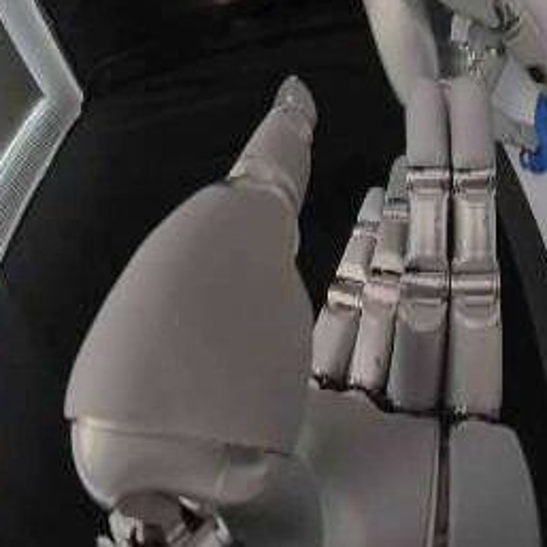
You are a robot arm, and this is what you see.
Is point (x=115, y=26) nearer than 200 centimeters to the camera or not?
Yes.

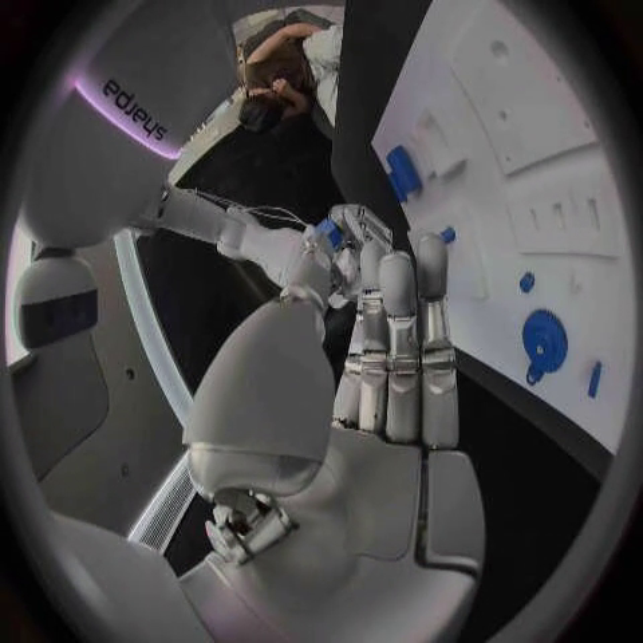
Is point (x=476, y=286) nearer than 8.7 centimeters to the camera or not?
No.

